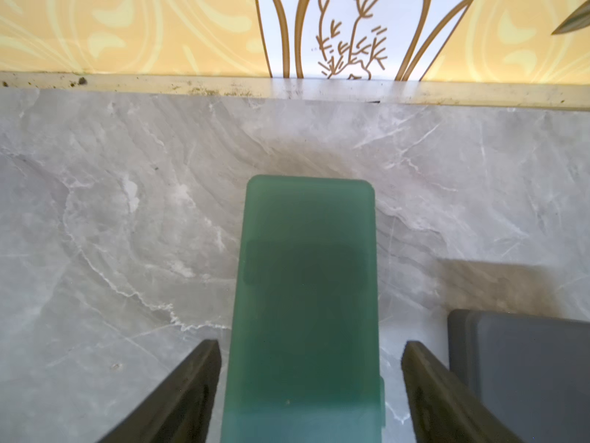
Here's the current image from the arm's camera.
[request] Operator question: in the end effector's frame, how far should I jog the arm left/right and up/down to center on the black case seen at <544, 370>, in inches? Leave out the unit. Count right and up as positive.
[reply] (4.2, -0.8)
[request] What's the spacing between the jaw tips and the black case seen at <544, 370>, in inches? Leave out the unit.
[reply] 4.3
